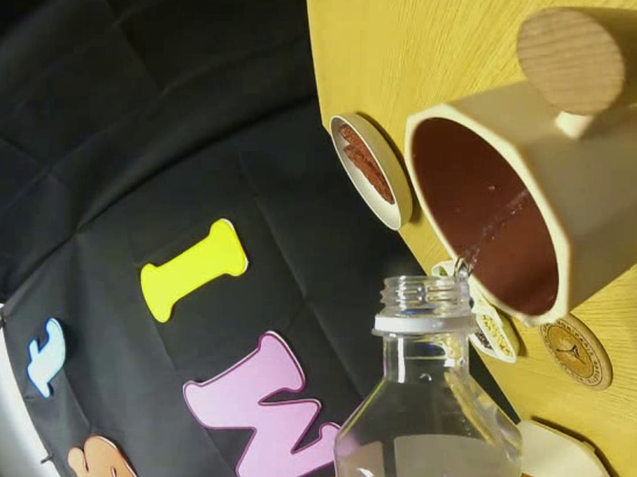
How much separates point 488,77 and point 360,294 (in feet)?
1.867

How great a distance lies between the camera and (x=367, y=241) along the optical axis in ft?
2.558

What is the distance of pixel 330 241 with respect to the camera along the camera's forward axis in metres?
0.796

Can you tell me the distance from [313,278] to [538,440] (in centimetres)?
53.9

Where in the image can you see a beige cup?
(577, 199)

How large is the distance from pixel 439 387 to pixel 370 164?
0.479m

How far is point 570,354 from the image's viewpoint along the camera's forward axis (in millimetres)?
269

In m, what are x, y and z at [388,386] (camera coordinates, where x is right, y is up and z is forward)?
(0.020, -0.052, 0.107)

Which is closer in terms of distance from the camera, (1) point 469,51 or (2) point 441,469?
(2) point 441,469

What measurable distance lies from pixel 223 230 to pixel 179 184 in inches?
8.96

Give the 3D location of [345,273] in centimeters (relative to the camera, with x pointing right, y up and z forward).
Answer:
(5.3, -8.1, 76.1)

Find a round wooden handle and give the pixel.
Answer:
[600,59]

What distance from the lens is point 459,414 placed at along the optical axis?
0.300 ft

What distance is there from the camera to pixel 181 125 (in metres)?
0.906

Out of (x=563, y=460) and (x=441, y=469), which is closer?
(x=441, y=469)

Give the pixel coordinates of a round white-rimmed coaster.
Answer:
[369,170]

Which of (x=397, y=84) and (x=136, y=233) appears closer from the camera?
(x=397, y=84)

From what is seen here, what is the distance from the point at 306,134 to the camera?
0.931m

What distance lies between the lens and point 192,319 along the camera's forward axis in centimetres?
79.9

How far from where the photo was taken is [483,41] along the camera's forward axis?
0.215 meters

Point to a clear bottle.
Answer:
(427,472)
